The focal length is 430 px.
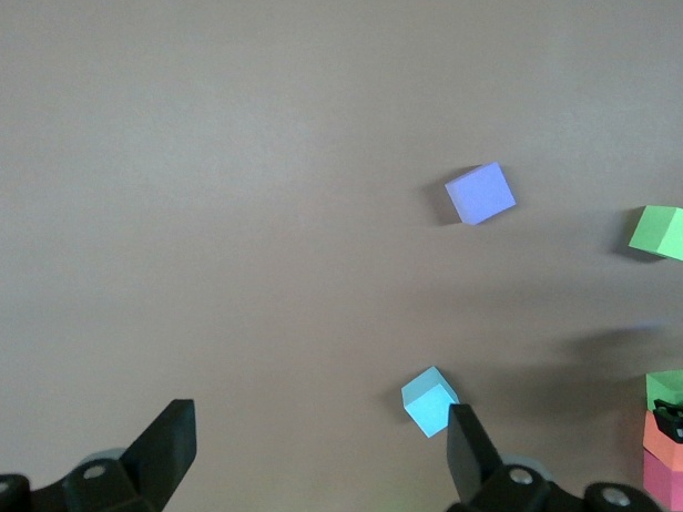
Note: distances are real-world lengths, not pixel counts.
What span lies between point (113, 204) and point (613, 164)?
704mm

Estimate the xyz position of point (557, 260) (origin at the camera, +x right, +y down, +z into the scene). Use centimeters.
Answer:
(30.7, 0.7, 60.3)

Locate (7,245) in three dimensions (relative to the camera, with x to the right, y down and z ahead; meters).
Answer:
(-0.499, -0.016, 0.645)

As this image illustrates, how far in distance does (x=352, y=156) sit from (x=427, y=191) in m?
0.12

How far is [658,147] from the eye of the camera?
22.43 inches

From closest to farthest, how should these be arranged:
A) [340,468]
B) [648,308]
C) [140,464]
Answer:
1. [140,464]
2. [648,308]
3. [340,468]

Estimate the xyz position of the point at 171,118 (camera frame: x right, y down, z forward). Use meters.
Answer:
(-0.236, -0.191, 0.600)

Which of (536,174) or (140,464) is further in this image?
(536,174)

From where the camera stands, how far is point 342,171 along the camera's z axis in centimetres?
59.9

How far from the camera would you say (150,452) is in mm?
116

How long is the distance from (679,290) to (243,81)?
679 mm

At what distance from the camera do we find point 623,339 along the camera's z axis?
616 millimetres

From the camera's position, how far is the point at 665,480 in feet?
1.96

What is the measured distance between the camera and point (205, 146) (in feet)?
1.98

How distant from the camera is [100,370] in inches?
26.44

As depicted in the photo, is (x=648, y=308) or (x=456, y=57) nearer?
(x=456, y=57)

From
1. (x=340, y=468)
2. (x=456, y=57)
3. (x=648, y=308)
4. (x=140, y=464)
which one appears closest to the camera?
(x=140, y=464)

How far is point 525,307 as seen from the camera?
2.023ft

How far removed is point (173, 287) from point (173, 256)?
47mm

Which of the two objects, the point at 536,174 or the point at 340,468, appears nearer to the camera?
the point at 536,174

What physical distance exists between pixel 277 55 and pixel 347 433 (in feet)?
1.84

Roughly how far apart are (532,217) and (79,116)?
2.134 ft

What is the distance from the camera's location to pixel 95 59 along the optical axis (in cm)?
59.3
